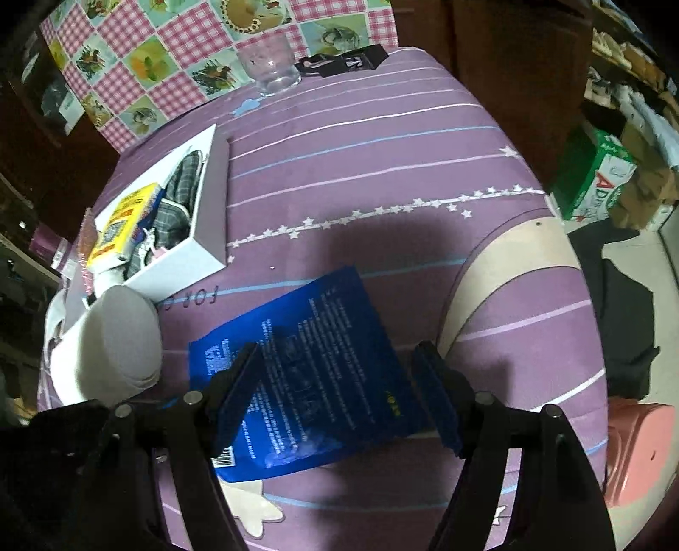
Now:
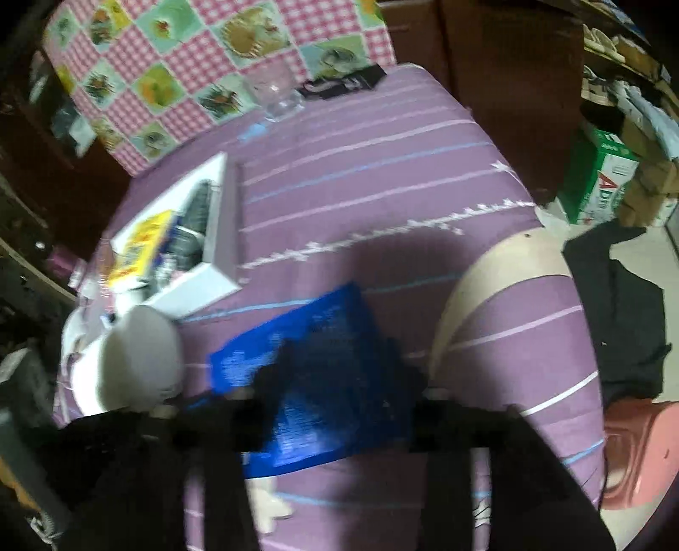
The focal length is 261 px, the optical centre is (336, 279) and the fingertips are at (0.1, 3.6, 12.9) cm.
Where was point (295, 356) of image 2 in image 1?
[286, 345]
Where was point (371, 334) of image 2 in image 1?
[371, 322]
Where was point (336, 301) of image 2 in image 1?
[333, 285]
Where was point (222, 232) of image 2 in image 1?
[209, 206]
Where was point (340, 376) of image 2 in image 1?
[337, 368]
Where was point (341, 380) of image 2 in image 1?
[338, 374]
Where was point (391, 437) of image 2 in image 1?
[396, 437]
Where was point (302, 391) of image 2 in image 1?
[295, 385]
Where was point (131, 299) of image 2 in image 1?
[110, 278]
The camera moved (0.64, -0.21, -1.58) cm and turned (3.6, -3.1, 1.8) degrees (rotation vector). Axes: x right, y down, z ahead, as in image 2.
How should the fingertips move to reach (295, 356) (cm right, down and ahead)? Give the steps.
In image 1: (286, 345)
Lens distortion: small
With the camera's turn undone = (286, 345) rotated by (-3.6, 3.1, -1.8) degrees = (302, 363)
Parallax in x = 302 - 295 = 7 px, too small to triangulate
Depth: about 14.8 cm
Right of the camera: about -2.4 cm
Down from the camera: about 4.5 cm
From the fingertips = (right, down, depth) - fingertips = (-2.4, 4.5, 14.8) - (0.1, 3.6, 12.9) = (-2.5, 0.9, 1.9) cm
Between the fingers? no
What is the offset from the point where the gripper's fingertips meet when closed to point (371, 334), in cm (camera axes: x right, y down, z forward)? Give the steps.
In image 1: (371, 322)
Lens distortion: small
With the camera's turn undone = (371, 322) rotated by (-3.6, 3.1, -1.8) degrees = (388, 338)
Parallax in x = 388 - 371 = 17 px
Pixels from centre = 388 - 336 = 52 px
Depth = (focal length * move right - pixels from centre * move ahead) / parallax = (261 * 0.64 - 52 * (-1.58)) / 17 = (167.04 - (-82.16)) / 17 = 249.2 / 17 = 14.7 cm
Right of the camera = (x - centre x) * depth / focal length = (371 - 336) * 14.7 / 261 = 2.0 cm
Down from the camera = (y - centre y) * depth / focal length = (334 - 279) * 14.7 / 261 = 3.1 cm
From the fingertips = (right, down, depth) - fingertips = (2.0, 3.1, 14.7) - (0.1, 3.6, 12.9) = (1.9, -0.5, 1.8) cm
Between the fingers? no
